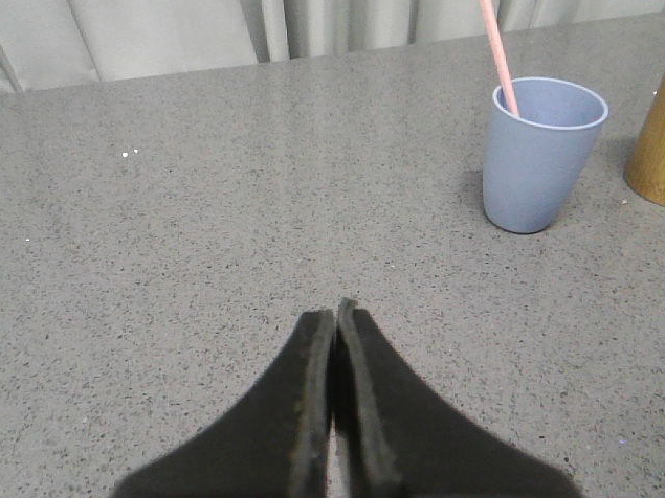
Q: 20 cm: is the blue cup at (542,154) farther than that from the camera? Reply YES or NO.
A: YES
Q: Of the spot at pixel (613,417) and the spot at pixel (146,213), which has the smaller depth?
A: the spot at pixel (613,417)
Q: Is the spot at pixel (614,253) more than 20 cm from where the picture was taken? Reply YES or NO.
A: YES
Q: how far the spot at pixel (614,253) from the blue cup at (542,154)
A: about 11.1 cm
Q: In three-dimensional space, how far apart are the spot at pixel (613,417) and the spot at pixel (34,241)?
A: about 43.2 cm
